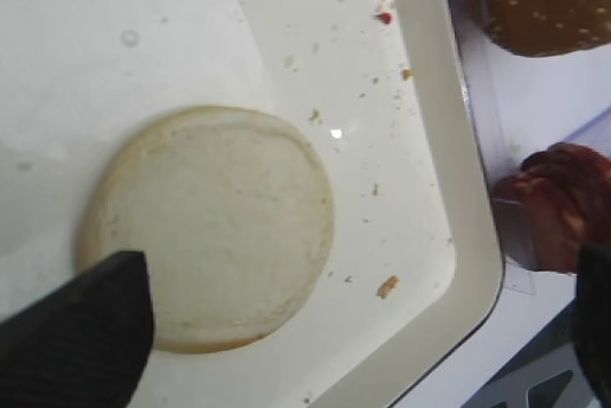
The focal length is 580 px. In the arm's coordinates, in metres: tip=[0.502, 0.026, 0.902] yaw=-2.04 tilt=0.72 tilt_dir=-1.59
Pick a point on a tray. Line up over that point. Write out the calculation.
Tray: pixel (134, 11)
Spot straight below the gripper: (163, 212)
Offset right in the picture ~ -0.008 m
Offset up in the picture ~ 0.071 m
Picture right, in the arm's axes = (cos(yaw), sin(yaw)) = (cos(-2.04), sin(-2.04)) = (-0.452, -0.892)
Picture up, in the arm's axes = (-sin(yaw), cos(yaw)) = (0.892, -0.452)
Move = offset right * picture right + offset up * picture up = -0.008 * (-0.452, -0.892) + 0.071 * (0.892, -0.452) = (0.067, -0.025) m
Target = tip + move = (0.502, 0.026) + (0.067, -0.025) = (0.569, 0.001) m
Distance to move = sqrt(0.067**2 + (-0.025)**2) = 0.072 m
Lined up already (within 0.02 m)? 0.072 >= 0.02, so no
